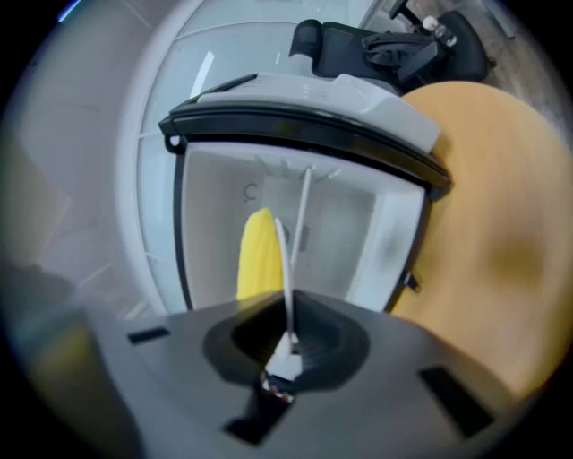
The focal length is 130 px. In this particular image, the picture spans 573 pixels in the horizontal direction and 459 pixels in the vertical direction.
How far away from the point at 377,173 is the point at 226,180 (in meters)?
0.304

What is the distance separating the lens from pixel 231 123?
126mm

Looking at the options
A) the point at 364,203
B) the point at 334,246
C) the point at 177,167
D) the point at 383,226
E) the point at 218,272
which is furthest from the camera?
the point at 334,246

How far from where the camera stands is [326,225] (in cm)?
39.6

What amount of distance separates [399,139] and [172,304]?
1858 millimetres

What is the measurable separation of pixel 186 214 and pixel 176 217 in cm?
1.9

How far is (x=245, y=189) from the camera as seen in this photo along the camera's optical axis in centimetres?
36.8

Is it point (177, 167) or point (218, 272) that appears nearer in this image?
point (177, 167)

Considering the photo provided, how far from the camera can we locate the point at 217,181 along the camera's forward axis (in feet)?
0.817

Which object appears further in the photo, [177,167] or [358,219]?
[358,219]

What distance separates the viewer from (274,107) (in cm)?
11.6

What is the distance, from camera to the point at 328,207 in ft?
1.256

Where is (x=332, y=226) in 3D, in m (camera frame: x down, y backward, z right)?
(0.000, -0.396, 0.132)

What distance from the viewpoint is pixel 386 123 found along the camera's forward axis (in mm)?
127

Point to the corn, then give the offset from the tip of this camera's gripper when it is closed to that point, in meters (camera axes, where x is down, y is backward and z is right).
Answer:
(254, 255), offset (-0.024, -0.025, -0.027)

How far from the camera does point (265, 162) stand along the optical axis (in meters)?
0.204

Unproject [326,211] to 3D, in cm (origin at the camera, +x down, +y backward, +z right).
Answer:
(-4.5, -38.5, 11.0)

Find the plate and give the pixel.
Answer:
(286, 276)

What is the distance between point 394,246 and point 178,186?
414 millimetres
